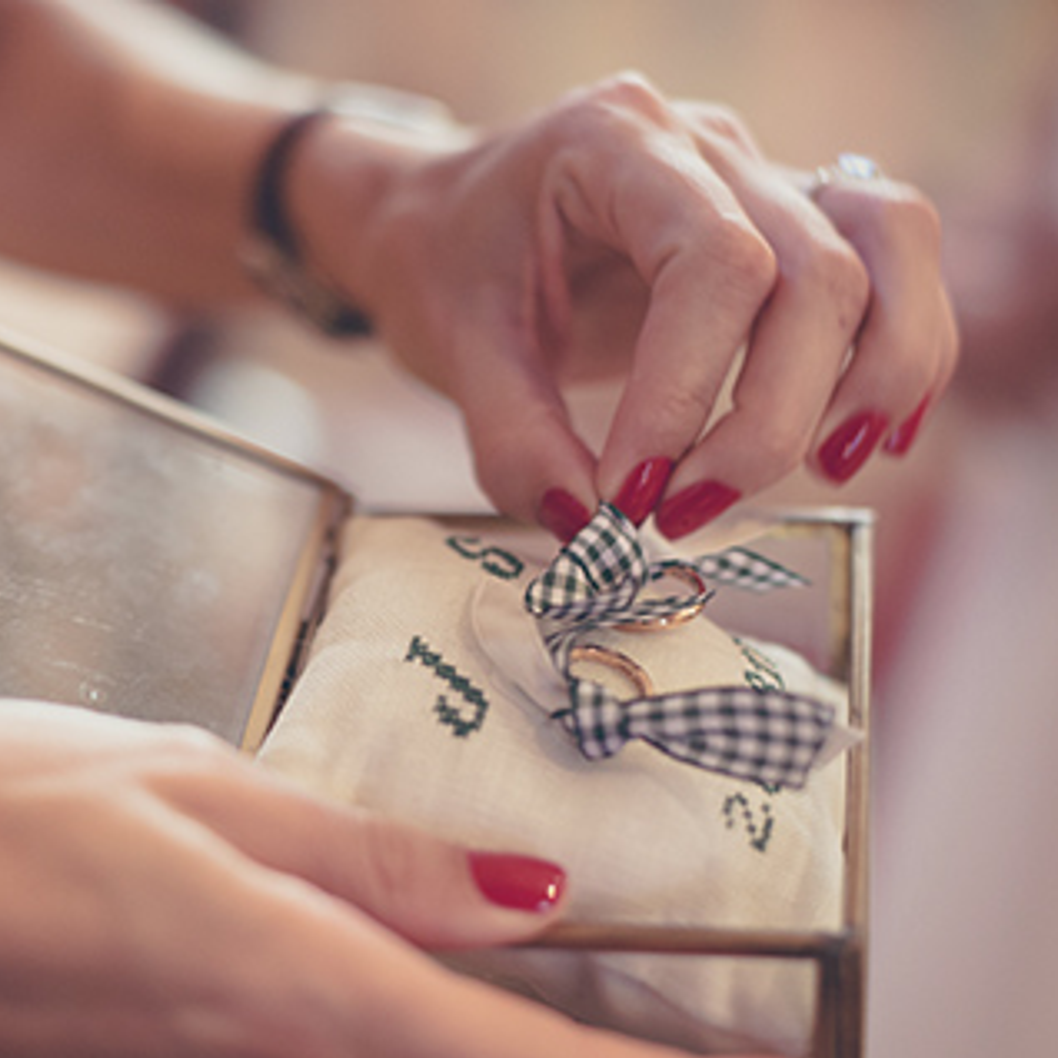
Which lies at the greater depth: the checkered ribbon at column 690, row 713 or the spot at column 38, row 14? spot at column 38, row 14
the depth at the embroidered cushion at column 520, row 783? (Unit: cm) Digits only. 28.6
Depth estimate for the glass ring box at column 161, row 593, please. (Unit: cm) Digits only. 32.1
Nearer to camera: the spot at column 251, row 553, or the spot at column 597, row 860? spot at column 597, row 860
